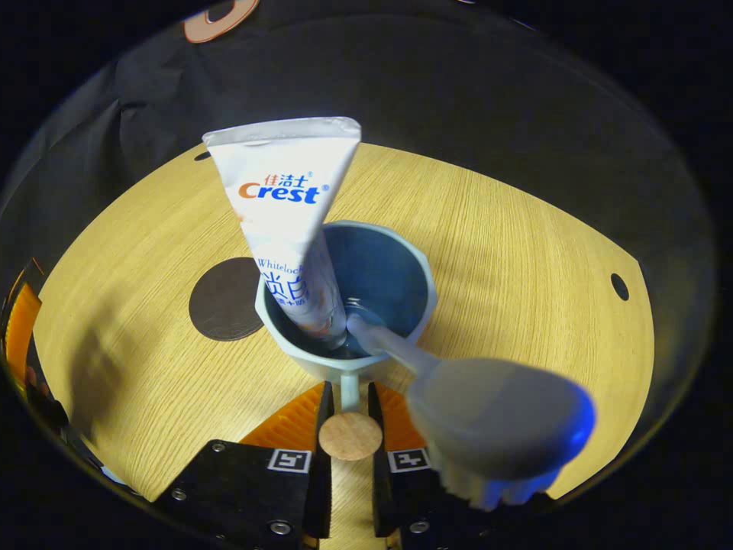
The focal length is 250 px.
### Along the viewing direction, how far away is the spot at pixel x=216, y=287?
about 21.7 cm

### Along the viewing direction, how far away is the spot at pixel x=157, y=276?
about 22.1 cm

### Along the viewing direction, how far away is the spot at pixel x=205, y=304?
about 20.4 cm

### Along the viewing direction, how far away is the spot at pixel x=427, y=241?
about 26.2 cm

